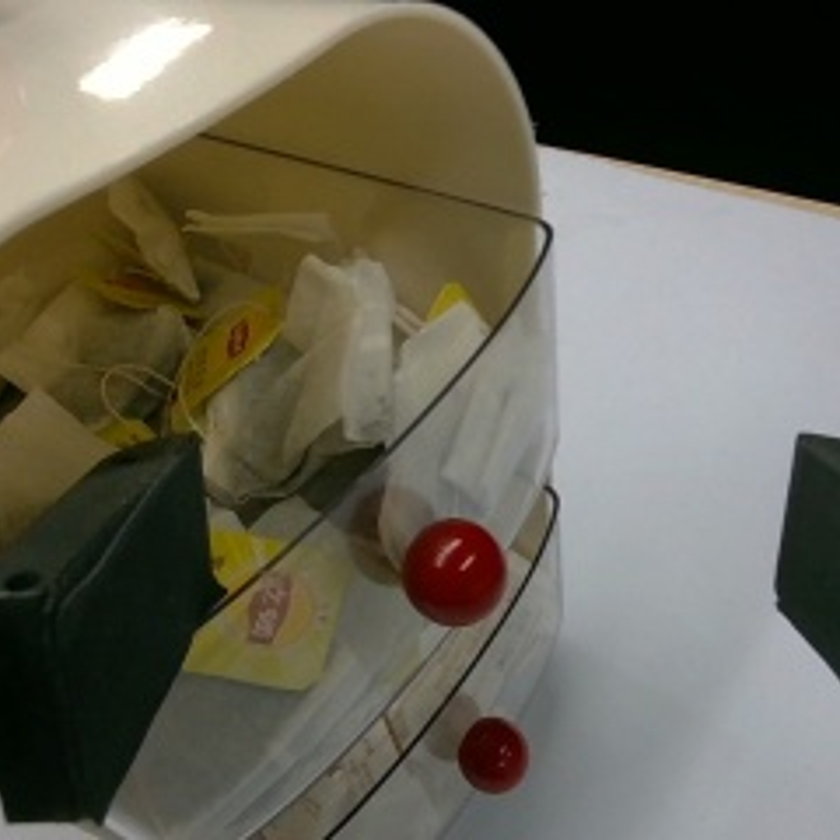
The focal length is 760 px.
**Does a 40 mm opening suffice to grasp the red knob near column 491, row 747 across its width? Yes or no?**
yes

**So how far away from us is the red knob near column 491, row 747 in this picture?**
19.1 cm

